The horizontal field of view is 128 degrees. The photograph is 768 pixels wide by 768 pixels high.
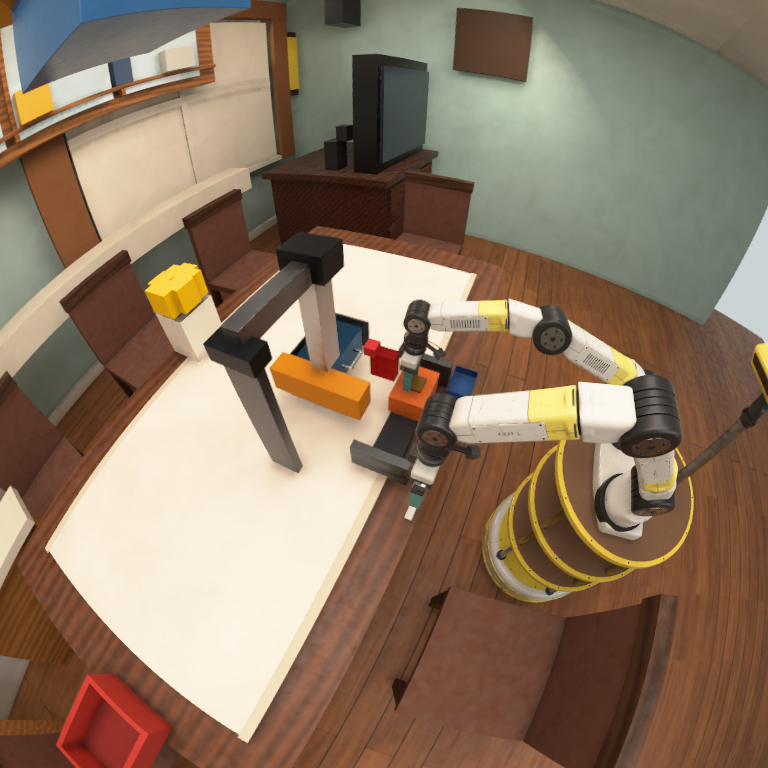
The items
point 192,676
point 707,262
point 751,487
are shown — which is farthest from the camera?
point 707,262

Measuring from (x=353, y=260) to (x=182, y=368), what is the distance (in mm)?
1042

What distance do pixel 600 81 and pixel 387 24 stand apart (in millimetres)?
2149

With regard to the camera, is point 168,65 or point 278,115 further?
point 278,115

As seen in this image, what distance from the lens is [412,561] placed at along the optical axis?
1.53 metres

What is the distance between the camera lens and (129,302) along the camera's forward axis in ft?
5.63

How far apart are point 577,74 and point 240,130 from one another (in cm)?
330.2

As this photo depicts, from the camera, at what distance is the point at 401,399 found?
106.6 centimetres

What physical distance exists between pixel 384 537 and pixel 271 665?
1.586ft

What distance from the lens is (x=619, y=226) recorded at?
109.46 inches

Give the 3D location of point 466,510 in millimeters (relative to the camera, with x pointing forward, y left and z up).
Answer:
(1701, -437, -671)

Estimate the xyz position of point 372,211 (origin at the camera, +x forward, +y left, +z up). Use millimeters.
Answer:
(2505, 92, 1377)

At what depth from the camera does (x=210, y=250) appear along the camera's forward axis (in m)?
2.06

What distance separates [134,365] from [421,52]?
3.74 metres

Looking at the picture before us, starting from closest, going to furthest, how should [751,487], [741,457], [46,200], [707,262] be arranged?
[46,200], [751,487], [741,457], [707,262]

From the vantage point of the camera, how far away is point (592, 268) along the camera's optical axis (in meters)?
3.28

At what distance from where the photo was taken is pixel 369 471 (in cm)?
101.2

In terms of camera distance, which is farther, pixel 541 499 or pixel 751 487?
pixel 751 487

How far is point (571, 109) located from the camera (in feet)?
7.10

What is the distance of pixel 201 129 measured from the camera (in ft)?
7.10

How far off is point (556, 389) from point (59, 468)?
2.16 meters

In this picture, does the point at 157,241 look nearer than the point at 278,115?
Yes

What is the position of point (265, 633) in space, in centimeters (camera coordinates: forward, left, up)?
(69.1, 30.8, -64.9)
